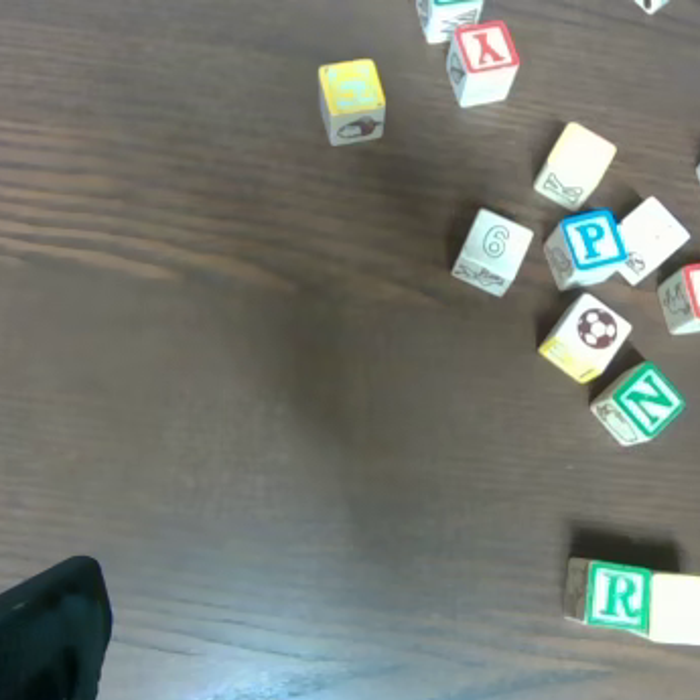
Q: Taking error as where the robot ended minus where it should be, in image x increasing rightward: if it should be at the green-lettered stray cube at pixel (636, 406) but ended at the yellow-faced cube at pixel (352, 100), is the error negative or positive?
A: negative
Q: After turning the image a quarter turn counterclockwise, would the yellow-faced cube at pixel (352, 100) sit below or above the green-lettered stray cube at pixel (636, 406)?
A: below
